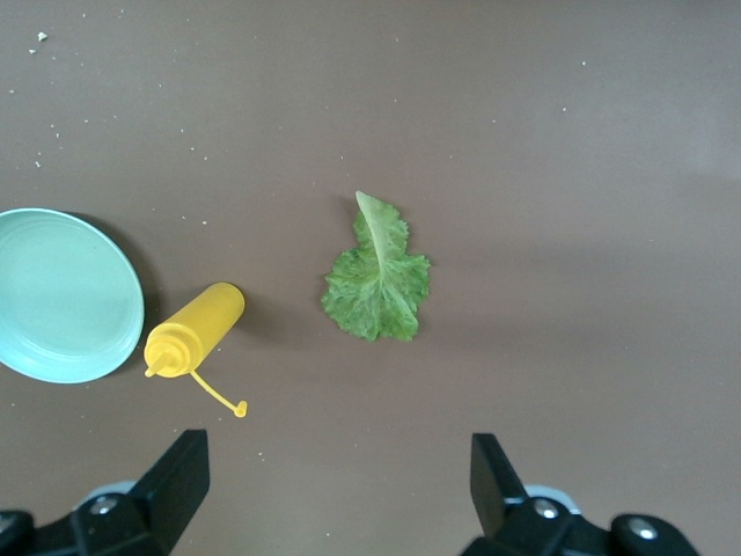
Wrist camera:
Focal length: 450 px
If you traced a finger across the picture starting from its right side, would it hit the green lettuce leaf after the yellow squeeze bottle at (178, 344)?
no
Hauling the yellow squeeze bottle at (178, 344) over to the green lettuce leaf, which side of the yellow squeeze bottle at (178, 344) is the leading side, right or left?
right
